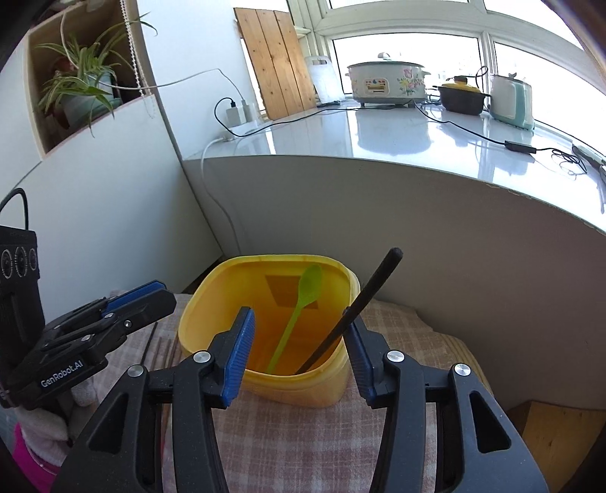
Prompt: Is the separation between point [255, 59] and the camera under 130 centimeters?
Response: Yep

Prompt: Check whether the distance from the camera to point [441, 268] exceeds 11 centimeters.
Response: Yep

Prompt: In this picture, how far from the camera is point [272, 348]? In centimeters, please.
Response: About 27.9 centimeters

